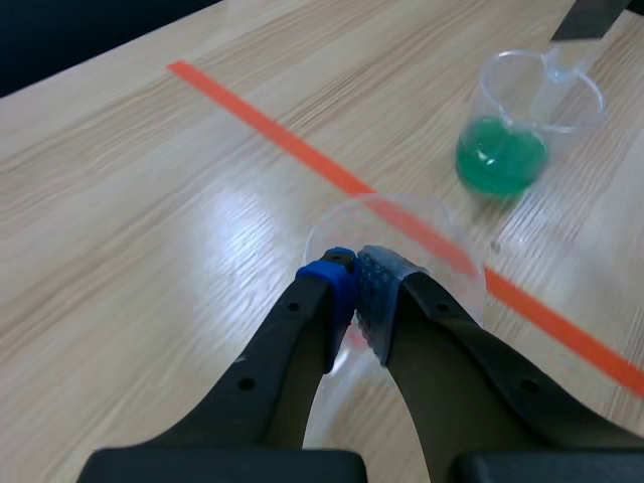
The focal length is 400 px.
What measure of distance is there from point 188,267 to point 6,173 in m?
0.182

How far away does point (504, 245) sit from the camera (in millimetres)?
319

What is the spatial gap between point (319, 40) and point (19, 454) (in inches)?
17.90

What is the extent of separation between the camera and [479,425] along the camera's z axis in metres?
0.066

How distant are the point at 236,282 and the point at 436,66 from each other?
0.333 m

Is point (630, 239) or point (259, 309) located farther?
point (630, 239)

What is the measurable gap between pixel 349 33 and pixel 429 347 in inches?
18.49

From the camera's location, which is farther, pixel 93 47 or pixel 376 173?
pixel 93 47

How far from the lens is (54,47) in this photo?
412 millimetres

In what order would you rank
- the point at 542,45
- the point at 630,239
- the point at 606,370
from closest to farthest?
the point at 606,370 → the point at 630,239 → the point at 542,45

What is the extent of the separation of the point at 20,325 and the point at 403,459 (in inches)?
10.17

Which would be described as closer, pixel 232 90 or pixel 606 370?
pixel 606 370

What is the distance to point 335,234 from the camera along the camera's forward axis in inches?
12.29

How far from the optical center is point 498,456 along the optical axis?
0.138 feet

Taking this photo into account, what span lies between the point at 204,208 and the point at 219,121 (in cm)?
10.3

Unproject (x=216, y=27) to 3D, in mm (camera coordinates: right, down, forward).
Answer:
(-124, -255, 451)

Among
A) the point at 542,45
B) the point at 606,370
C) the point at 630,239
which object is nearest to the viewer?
the point at 606,370

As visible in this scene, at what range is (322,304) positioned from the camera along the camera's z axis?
92 millimetres

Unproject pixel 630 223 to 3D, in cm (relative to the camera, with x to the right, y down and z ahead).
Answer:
(26.6, -2.2, 34.1)

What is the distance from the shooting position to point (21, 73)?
39.7cm

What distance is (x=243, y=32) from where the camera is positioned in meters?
0.450

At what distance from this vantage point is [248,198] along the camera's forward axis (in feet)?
1.068

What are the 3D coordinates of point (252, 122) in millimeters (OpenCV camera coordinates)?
(-69, -120, 372)
